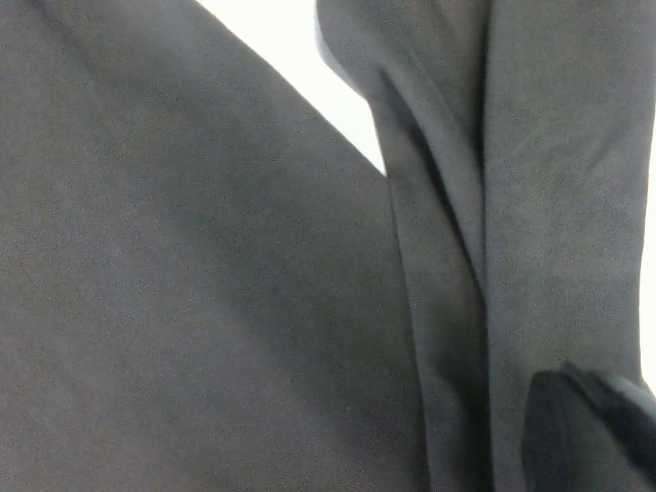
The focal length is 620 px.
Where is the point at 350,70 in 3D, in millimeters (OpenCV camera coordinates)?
(8, -60, 214)

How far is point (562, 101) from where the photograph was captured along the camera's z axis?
0.193 metres

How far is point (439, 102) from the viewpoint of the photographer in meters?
0.204

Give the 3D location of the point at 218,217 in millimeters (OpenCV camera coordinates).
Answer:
(-38, -10, 215)

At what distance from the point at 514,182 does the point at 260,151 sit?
0.086 meters

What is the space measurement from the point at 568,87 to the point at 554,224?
0.145ft

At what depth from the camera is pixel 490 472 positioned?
0.178 m

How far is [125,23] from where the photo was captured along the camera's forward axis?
0.793ft

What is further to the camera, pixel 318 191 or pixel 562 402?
pixel 318 191

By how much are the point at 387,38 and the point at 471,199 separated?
0.064m

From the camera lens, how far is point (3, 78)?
24.8 cm

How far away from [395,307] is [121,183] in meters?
0.109

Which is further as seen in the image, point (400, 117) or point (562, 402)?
point (400, 117)

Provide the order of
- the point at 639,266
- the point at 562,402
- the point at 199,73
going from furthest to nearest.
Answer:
the point at 199,73, the point at 639,266, the point at 562,402

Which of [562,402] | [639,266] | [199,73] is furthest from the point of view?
[199,73]

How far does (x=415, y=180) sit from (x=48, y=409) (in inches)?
5.76

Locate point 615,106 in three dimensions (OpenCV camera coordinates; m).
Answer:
(0.089, -0.043, 0.190)

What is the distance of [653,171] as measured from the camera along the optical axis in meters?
0.186

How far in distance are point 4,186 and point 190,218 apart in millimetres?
77

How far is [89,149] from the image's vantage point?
232mm

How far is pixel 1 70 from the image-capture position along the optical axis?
9.82 inches

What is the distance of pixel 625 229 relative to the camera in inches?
7.22
